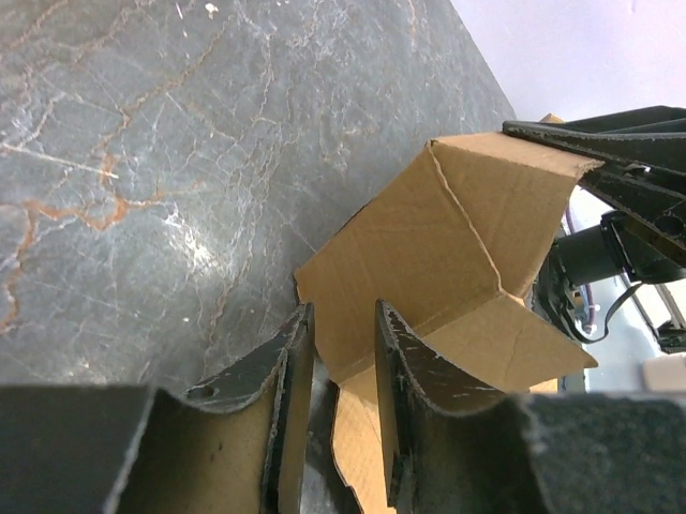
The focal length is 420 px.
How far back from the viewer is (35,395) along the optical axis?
34 millimetres

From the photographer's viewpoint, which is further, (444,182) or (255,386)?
(444,182)

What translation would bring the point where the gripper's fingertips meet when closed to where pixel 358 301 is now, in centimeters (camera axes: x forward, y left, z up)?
(1.6, -0.6, 0.2)

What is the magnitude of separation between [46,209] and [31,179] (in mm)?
10

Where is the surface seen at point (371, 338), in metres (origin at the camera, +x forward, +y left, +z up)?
(0.163, -0.008, -0.031)

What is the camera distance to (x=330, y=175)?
245mm

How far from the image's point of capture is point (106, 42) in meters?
0.17

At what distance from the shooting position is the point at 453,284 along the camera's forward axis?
0.440ft

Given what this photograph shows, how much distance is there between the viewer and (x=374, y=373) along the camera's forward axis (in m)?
0.17

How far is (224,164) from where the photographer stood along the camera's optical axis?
0.622 ft

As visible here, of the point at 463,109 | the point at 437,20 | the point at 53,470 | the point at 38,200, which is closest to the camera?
the point at 53,470

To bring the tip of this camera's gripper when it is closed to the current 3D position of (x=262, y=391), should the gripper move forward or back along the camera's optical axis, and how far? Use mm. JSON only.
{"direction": "back", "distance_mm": 76}

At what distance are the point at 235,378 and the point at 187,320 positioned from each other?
0.257ft

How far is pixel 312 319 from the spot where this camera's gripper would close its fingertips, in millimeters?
18

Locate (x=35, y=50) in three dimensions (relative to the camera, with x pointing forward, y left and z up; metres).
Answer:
(0.144, 0.109, 0.072)

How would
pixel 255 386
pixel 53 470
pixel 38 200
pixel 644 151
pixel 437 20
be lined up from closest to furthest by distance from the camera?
pixel 53 470, pixel 255 386, pixel 38 200, pixel 644 151, pixel 437 20

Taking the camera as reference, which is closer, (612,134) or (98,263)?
(98,263)

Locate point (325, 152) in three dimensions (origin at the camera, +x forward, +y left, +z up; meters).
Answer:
(0.249, 0.014, 0.063)

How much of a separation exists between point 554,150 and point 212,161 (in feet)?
0.48

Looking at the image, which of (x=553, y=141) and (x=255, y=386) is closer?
(x=255, y=386)

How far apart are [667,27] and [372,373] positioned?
70.2 cm

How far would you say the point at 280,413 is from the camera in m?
0.08

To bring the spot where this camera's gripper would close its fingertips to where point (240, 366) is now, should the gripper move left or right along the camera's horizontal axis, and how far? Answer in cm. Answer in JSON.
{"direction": "left", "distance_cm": 2.1}

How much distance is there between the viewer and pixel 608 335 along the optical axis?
0.60 metres

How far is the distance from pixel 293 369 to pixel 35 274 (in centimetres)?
8.8

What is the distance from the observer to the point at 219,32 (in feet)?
0.71
